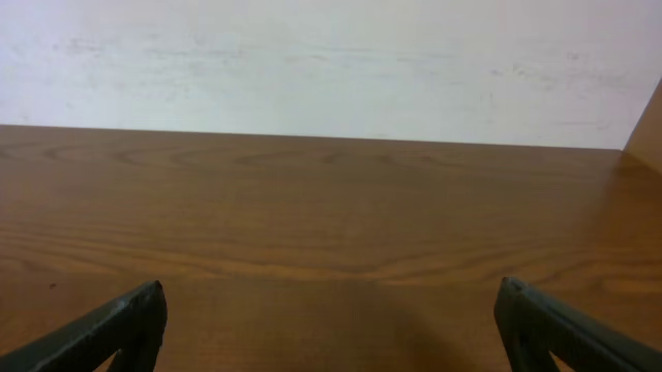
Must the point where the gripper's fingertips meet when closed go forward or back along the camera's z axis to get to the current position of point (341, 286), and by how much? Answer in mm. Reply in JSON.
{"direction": "forward", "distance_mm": 217}

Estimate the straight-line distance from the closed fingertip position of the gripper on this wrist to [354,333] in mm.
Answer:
198

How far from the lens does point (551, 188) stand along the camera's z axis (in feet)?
1.589

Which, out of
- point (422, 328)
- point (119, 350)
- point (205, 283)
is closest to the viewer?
point (119, 350)

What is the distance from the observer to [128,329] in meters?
0.078

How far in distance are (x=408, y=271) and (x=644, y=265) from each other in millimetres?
260

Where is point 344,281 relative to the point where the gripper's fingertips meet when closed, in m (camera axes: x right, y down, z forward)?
(0.016, 0.057, 0.224)

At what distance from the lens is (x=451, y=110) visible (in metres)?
0.577

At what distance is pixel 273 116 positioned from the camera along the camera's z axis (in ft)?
1.914

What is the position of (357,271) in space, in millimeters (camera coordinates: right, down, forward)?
(29, 85, 330)

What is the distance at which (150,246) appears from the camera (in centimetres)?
34.7

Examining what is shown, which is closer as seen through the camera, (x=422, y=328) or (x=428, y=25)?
(x=422, y=328)

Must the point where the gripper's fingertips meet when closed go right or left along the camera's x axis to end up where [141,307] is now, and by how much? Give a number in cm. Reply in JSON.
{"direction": "left", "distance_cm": 4.7}

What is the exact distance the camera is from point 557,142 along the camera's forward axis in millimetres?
608

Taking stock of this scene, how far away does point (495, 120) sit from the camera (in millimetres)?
587

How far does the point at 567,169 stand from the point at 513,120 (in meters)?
0.119

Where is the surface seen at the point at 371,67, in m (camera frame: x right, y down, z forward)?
(0.071, -0.189, 0.542)

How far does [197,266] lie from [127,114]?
39.7 centimetres

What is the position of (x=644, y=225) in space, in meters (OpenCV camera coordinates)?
(0.397, 0.052, 0.417)

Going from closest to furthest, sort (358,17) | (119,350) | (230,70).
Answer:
(119,350) → (358,17) → (230,70)

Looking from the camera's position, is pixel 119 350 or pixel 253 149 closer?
pixel 119 350

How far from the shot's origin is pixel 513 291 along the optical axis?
0.087m

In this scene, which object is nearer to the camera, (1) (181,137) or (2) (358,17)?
(2) (358,17)

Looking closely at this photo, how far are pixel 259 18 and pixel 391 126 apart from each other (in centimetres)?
27.7

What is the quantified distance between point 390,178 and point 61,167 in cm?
47.0

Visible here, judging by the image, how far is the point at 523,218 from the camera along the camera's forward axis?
1.372 feet
